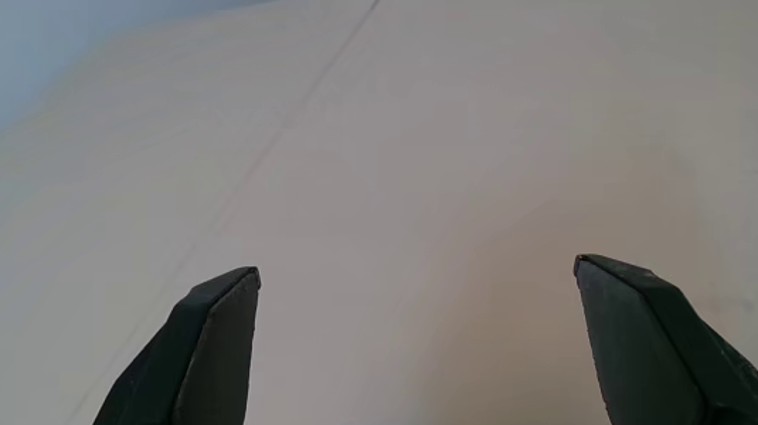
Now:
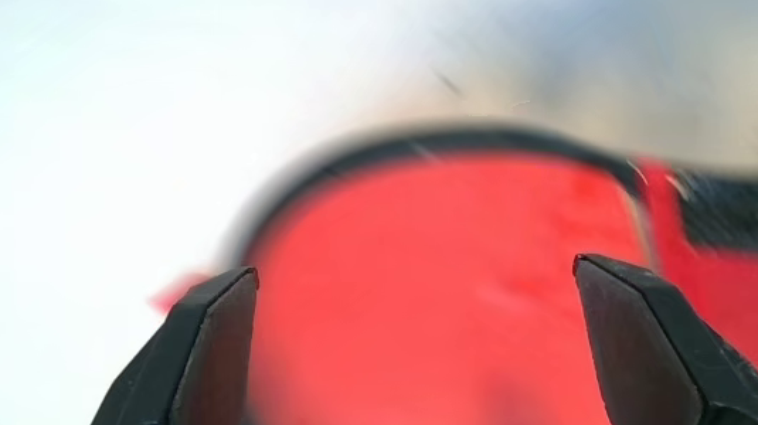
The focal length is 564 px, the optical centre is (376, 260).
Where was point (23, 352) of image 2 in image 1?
out of view
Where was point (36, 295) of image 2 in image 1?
out of view
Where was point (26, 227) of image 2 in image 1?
out of view
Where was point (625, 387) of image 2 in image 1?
on the gripper
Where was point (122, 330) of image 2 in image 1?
out of view
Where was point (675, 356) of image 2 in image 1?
on the gripper
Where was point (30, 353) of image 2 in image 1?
out of view
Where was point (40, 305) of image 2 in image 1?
out of view
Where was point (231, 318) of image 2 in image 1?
on the gripper
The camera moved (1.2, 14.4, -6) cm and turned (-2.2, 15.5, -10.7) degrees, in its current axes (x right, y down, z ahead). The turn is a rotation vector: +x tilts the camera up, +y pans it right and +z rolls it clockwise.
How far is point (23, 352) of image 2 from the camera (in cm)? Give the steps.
Same point in image 1: out of view, so can't triangulate
Estimated depth ~ 22.0 cm
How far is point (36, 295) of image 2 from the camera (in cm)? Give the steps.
Same point in image 1: out of view, so can't triangulate
Estimated depth ~ 23.9 cm
